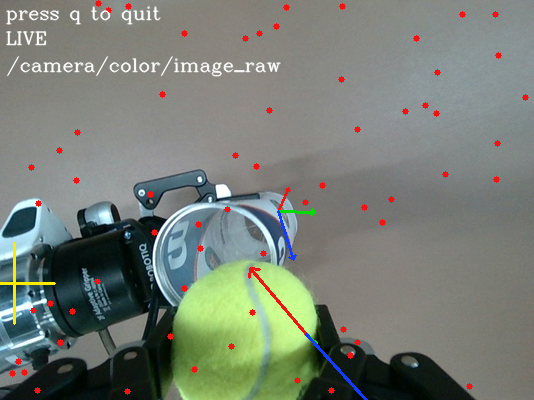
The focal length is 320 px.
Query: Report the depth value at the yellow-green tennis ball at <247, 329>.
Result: 0.122 meters
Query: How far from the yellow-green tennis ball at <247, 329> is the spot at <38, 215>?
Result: 0.206 meters
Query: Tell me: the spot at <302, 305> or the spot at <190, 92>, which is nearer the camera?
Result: the spot at <302, 305>
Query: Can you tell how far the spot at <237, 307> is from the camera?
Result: 0.127 meters
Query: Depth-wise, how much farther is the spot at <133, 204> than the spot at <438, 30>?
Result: 0.085 meters
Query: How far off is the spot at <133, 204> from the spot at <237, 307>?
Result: 0.376 meters
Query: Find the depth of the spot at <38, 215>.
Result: 0.240 meters
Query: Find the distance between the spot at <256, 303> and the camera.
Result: 0.127 meters
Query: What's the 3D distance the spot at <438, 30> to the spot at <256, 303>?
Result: 0.394 meters
